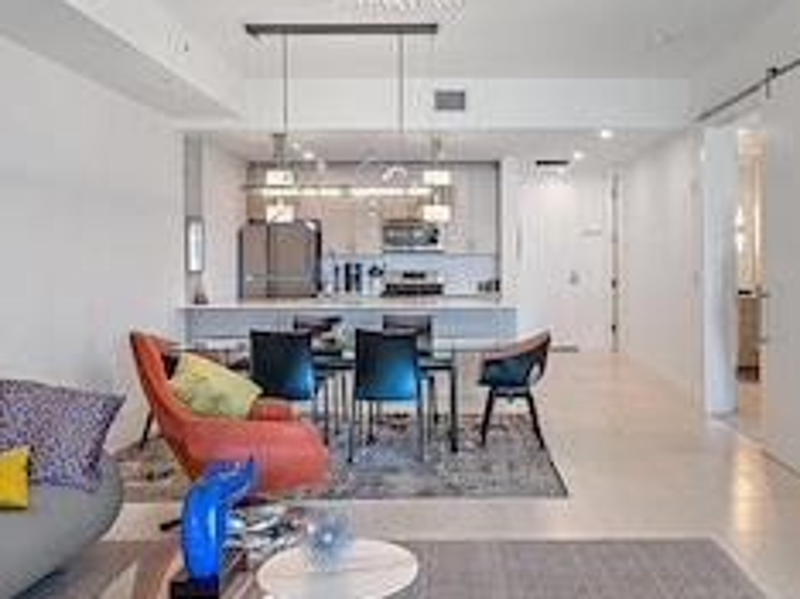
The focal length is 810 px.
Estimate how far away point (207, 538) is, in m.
2.50
